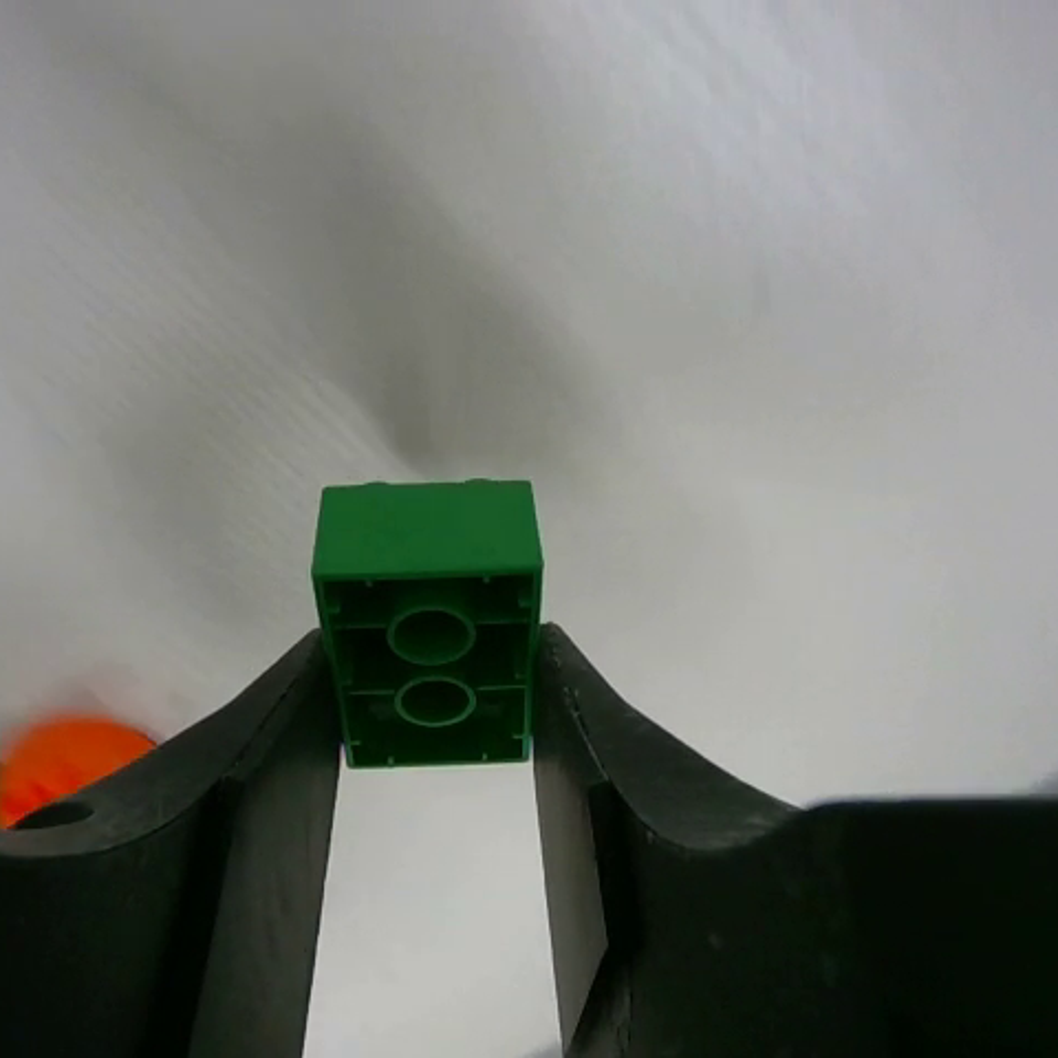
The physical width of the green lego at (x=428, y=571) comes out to 3.1 cm.
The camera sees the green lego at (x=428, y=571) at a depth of 11.6 cm.
